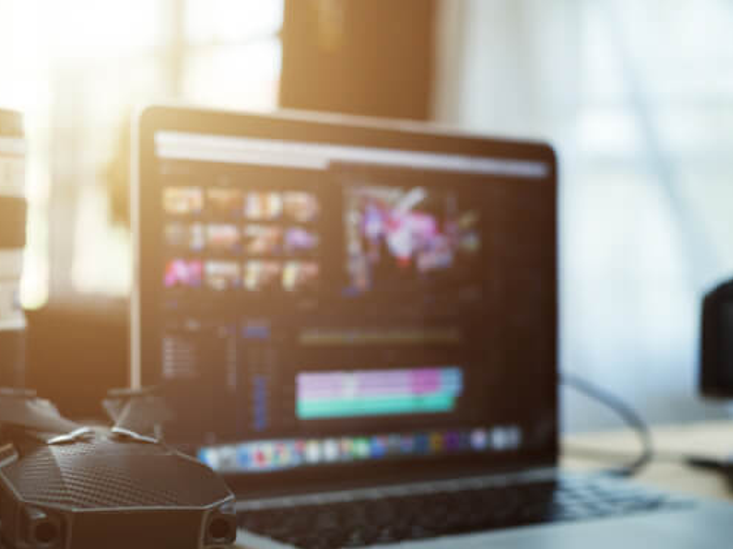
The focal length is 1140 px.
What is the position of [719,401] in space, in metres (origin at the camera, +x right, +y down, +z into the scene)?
(0.31, 0.11, 1.00)

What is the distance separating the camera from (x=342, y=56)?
2.61 meters

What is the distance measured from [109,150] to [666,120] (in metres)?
1.96

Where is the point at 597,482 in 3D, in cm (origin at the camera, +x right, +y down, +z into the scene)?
(18, 17, 91)

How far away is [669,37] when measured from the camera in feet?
7.14

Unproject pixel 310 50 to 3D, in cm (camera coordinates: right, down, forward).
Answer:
(-13, -50, 259)

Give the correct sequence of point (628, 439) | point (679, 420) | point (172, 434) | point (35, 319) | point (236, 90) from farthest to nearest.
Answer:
point (236, 90) → point (679, 420) → point (628, 439) → point (35, 319) → point (172, 434)

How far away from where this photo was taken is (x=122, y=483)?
479 mm

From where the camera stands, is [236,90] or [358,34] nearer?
[358,34]

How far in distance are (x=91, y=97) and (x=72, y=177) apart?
266mm

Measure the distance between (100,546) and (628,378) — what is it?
6.20ft

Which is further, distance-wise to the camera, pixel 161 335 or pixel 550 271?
pixel 550 271

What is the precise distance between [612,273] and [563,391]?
252 mm

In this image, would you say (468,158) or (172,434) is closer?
(172,434)

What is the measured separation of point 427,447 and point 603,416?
1450mm

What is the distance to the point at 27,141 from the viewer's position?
2.32 feet

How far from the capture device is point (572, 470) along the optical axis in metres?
1.01

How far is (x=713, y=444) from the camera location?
1.28 meters

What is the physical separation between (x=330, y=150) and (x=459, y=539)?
0.32 m

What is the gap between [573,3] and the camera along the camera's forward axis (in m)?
2.33

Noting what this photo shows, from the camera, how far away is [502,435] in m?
0.95

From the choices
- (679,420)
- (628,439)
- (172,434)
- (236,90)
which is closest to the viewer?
(172,434)

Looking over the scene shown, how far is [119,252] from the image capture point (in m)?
3.18
